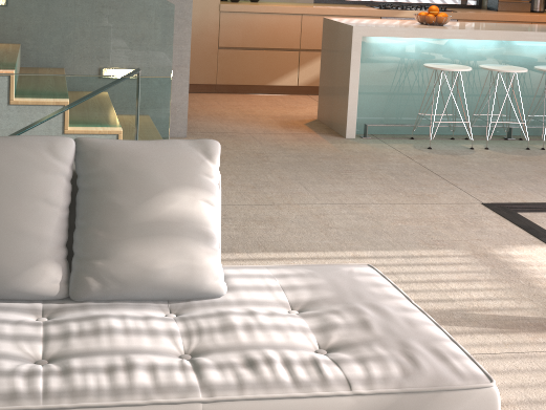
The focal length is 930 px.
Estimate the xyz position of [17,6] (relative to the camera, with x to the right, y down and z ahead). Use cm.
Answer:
(-151, -115, 529)

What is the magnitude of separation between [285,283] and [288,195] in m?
2.55

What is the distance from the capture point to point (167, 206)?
9.47ft

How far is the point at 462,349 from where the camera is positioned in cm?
274

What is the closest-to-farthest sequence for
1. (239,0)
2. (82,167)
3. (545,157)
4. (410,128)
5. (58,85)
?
(82,167) → (58,85) → (545,157) → (410,128) → (239,0)

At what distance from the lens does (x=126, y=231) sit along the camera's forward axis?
2859 millimetres

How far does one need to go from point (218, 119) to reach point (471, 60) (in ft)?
7.12

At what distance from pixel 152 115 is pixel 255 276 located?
0.77 meters

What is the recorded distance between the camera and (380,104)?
25.0 ft

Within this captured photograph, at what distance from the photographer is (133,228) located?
9.39 ft

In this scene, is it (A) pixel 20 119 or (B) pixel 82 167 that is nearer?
(B) pixel 82 167

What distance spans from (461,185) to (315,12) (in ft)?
11.6

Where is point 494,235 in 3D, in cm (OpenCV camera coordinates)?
(119, 15, 518)

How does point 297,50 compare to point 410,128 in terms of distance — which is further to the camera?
point 297,50

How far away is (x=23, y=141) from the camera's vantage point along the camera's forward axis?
2.82m

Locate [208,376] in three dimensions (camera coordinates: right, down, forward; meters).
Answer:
(-0.17, 0.43, 2.44)

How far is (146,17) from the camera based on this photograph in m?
5.49

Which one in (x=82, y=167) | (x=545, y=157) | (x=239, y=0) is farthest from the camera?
(x=239, y=0)

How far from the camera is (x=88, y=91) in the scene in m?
3.44

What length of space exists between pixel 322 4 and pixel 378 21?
6.48ft

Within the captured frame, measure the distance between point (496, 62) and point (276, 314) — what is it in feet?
17.8

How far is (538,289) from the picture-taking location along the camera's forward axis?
441 centimetres

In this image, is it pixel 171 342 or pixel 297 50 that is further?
pixel 297 50
